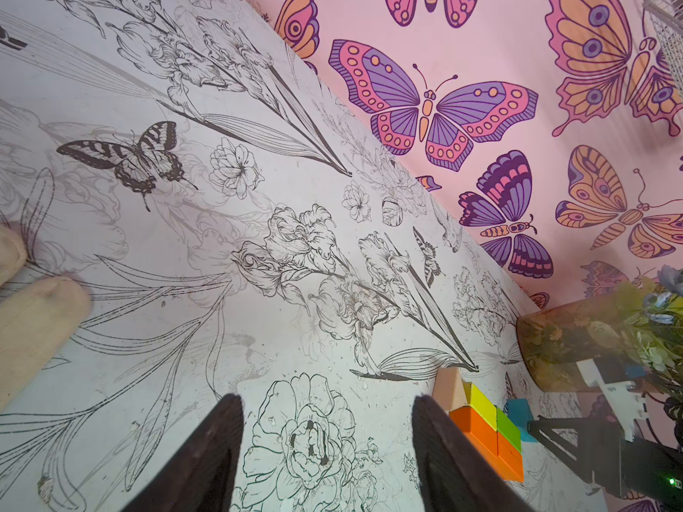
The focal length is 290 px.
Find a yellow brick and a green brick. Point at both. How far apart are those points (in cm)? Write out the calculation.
Yellow brick: at (479, 402), depth ≈ 36.7 cm
Green brick: at (507, 429), depth ≈ 38.4 cm
Offset across the image ≈ 6.3 cm
Depth offset = 38.4 - 36.7 = 1.7 cm
Total distance = √(offset across the image² + depth offset²) = √(6.3² + 1.7²) = 6.5 cm
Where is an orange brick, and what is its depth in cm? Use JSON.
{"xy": [510, 456], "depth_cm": 36.5}
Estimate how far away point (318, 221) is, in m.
0.345
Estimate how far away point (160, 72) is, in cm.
28.3
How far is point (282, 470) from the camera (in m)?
0.219
